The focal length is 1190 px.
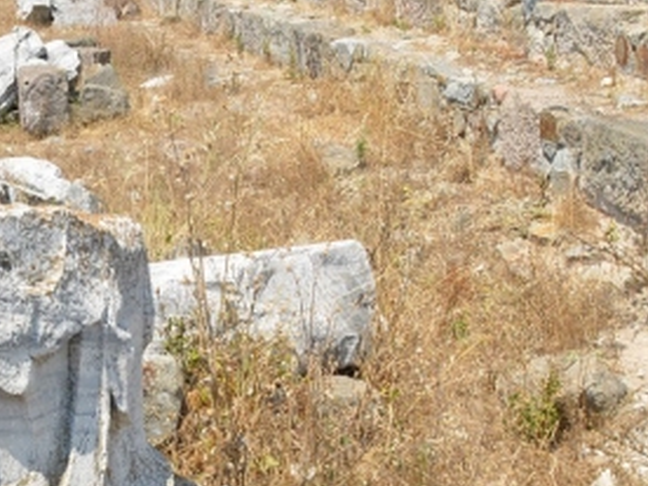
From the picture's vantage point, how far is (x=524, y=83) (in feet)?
23.4

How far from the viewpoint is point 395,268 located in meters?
5.05

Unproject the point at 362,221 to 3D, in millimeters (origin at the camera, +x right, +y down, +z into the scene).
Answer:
(170, -97, 5459)

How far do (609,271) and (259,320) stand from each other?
203 cm

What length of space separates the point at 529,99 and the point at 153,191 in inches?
85.5

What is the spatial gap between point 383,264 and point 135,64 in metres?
6.04

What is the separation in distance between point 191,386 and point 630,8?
4.60 m

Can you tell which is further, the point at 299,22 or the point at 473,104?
the point at 299,22

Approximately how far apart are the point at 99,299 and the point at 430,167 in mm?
5120

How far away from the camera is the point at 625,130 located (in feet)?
18.9

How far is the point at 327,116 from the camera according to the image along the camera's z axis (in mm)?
8043

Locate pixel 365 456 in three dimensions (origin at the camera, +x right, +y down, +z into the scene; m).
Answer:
(0.11, 0.61, 3.48)

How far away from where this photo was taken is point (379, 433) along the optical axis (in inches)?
146

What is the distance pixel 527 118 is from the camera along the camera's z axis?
658cm

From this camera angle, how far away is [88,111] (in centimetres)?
869

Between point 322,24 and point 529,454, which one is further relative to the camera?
point 322,24

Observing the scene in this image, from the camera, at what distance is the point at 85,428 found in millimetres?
2037

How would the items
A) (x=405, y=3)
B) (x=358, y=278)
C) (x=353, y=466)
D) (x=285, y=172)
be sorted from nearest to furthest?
(x=353, y=466) → (x=358, y=278) → (x=285, y=172) → (x=405, y=3)

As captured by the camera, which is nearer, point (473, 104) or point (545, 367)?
point (545, 367)

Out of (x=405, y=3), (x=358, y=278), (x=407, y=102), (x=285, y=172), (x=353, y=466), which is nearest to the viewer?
(x=353, y=466)

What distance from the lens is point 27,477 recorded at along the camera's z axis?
1.93 meters

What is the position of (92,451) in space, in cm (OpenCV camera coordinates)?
(-40, 36, 203)

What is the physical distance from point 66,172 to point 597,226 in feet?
10.0
